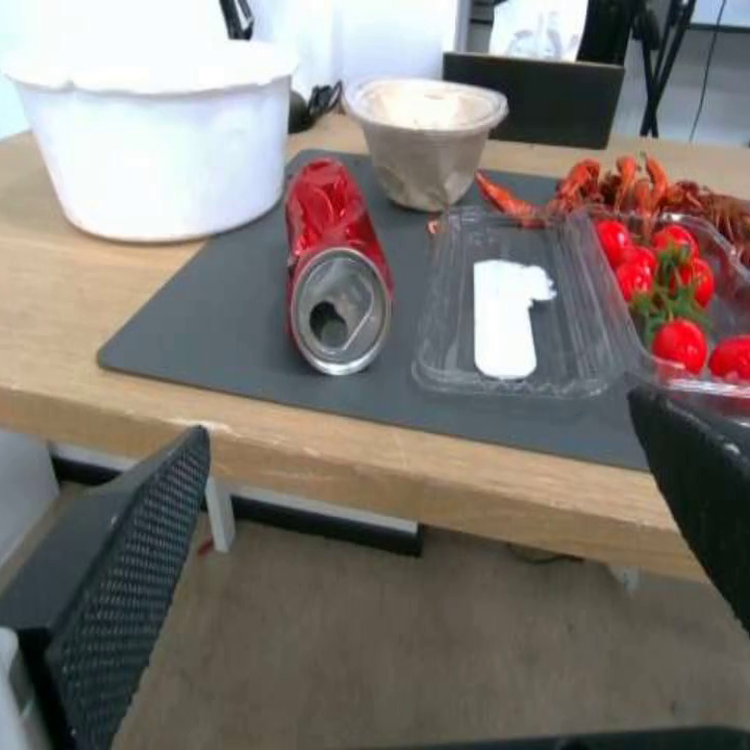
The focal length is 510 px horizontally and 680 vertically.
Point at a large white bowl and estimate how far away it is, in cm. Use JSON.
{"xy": [164, 144], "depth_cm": 35.8}
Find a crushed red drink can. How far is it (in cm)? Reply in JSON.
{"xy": [341, 293], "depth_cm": 26.8}
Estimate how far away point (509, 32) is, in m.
0.682
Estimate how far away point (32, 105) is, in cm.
36.2
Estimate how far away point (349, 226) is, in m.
0.294
